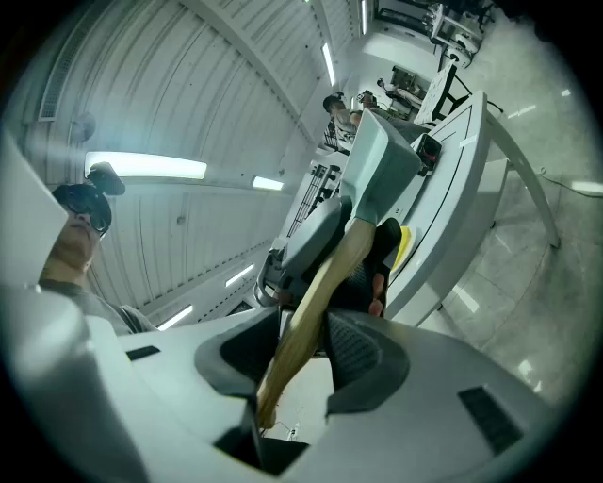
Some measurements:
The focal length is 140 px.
**Taking depth into account, what's the distance between the spot at <186, 258> and the spot at <277, 188>?
1. 24 feet
2. 11 feet
3. 7 feet
4. 16 feet**
3

**In three-dimensional space, how far apart are the spot at <190, 242> and the spot at <266, 152>?
1. 3 feet
2. 7 feet**
2

**How much distance separates the camera from the spot at <277, 188>?
1. 10 feet
2. 21 feet**
1

**Camera distance of the spot at <209, 266>?
1. 9 feet
2. 14 feet
3. 5 feet**
1

**Guess how far the spot at <253, 198> is from the lens.
1. 19 feet
2. 10 feet**
2

**Find the depth of the spot at <266, 152>.
1. 5 feet
2. 14 feet
3. 8 feet**
3

**Give me the depth of the spot at <186, 258>.
1. 3 feet
2. 2 feet
3. 7 feet
4. 1 foot**
3

